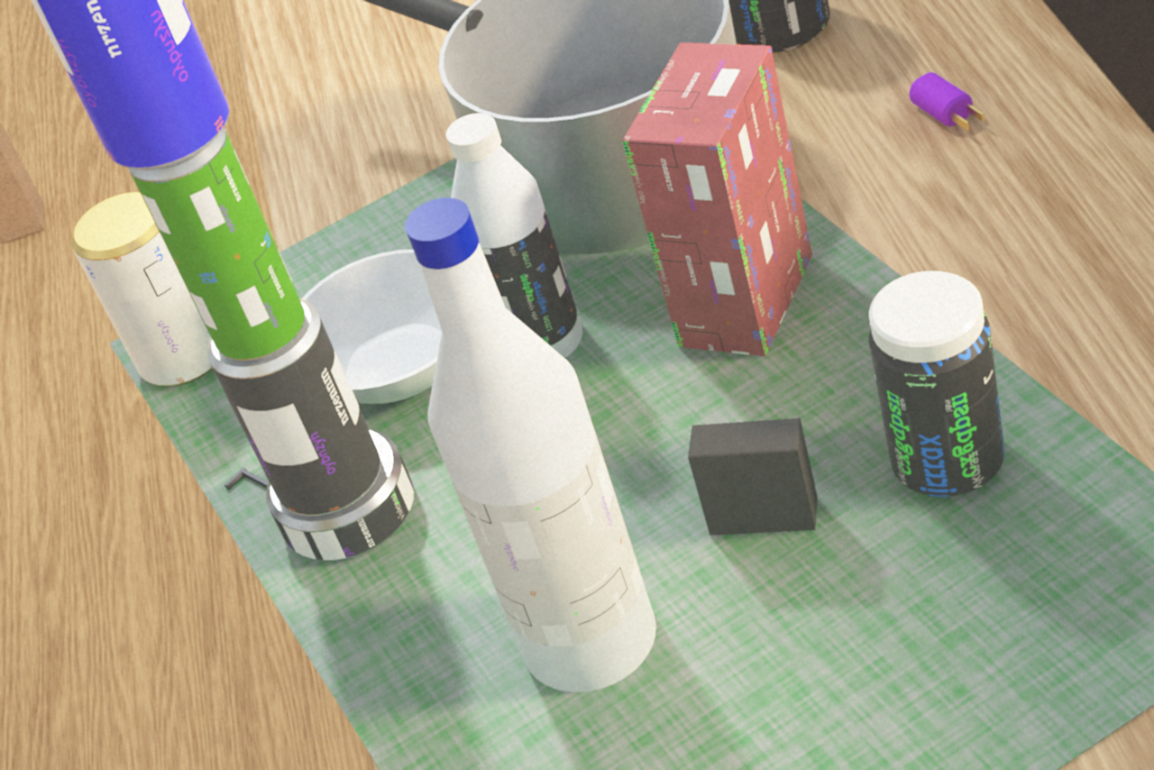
Is the separation between the can located at (302,421) and the camera under 0.5 m?
A. Yes
B. No
B
Tell me how far it is between the bottle located at (514,233) and the hex key located at (248,476).
A. 0.138 m
B. 0.082 m
C. 0.234 m
D. 0.396 m
C
I need to know which of the bottle located at (514,233) and the jar located at (937,383) is farther from the camera.
A. the bottle
B. the jar
A
how far is the can located at (302,421) from the jar located at (937,383) in real life
A. 0.350 m
B. 0.173 m
A
For the log: distance between pixel (819,607) and pixel (538,52)?
A. 0.538 m
B. 0.331 m
A
